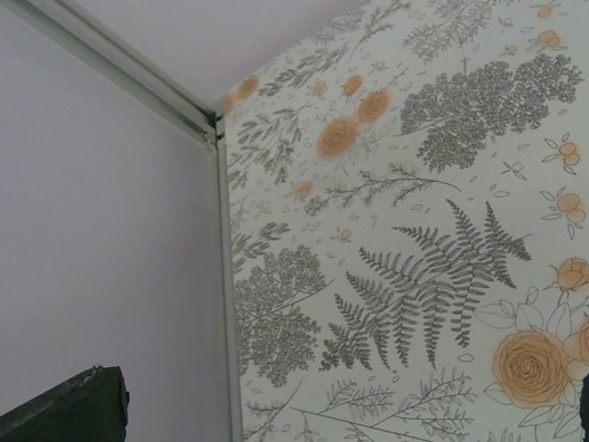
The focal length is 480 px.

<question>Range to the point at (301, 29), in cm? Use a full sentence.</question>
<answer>The point at (301, 29) is at a depth of 50 centimetres.</answer>
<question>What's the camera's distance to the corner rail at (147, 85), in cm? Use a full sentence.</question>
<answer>Judging by eye, the corner rail at (147, 85) is 51 centimetres from the camera.</answer>
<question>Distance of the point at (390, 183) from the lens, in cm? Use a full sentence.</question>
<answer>The depth of the point at (390, 183) is 36 centimetres.</answer>
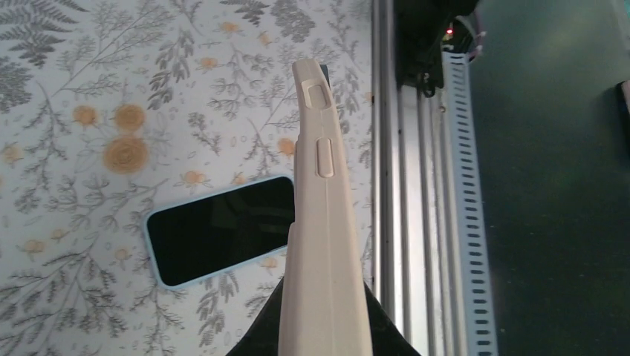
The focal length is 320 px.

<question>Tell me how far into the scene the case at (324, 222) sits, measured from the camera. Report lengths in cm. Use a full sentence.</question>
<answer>Seen from the camera, the case at (324, 222) lies at a depth of 7 centimetres.</answer>
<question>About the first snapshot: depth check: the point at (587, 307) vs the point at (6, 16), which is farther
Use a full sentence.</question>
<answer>For the point at (587, 307) versus the point at (6, 16), the deeper object is the point at (6, 16).</answer>
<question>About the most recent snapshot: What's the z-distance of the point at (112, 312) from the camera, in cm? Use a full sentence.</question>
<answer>Seen from the camera, the point at (112, 312) lies at a depth of 27 centimetres.</answer>
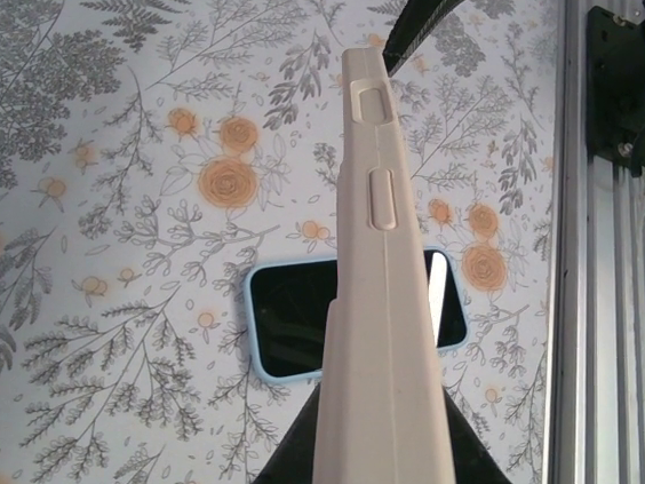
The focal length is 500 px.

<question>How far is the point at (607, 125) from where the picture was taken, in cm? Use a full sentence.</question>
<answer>The point at (607, 125) has a depth from the camera of 45 centimetres.</answer>
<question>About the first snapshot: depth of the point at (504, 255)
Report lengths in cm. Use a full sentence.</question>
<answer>The scene depth at the point at (504, 255) is 28 centimetres.</answer>
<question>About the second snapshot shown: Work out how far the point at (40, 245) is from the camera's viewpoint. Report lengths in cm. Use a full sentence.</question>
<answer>The point at (40, 245) sits 27 centimetres from the camera.</answer>
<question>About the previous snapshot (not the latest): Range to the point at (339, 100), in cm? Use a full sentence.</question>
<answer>The depth of the point at (339, 100) is 40 centimetres.</answer>
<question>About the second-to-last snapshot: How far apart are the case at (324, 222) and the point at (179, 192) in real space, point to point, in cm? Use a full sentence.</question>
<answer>Taking depth into account, the case at (324, 222) and the point at (179, 192) are 28 centimetres apart.</answer>
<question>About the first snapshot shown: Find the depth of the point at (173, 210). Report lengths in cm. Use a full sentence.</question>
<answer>The distance from the camera to the point at (173, 210) comes out to 47 centimetres.</answer>
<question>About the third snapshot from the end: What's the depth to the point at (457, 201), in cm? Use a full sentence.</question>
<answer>The depth of the point at (457, 201) is 32 centimetres.</answer>
